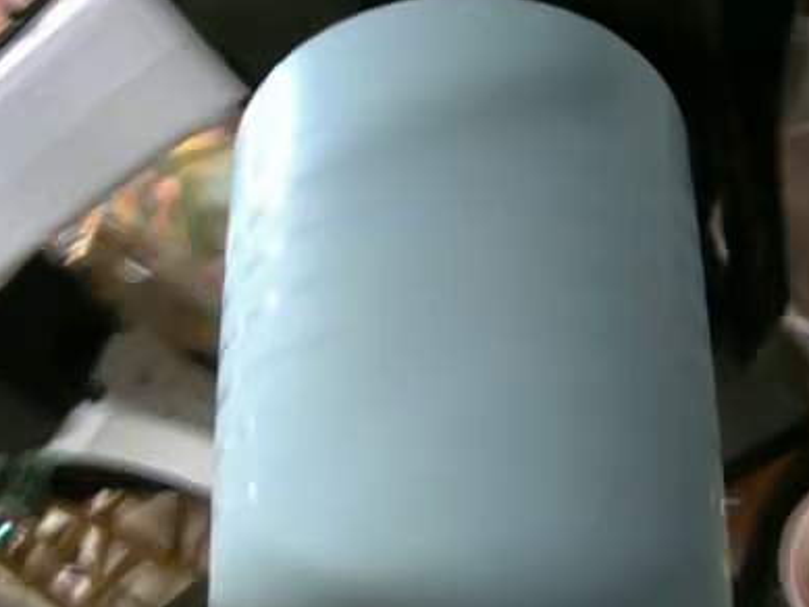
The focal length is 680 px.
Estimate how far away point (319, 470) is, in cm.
7.4
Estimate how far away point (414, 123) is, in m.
0.082
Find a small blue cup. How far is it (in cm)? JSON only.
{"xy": [468, 358], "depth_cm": 7.4}
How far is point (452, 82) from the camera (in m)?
0.083
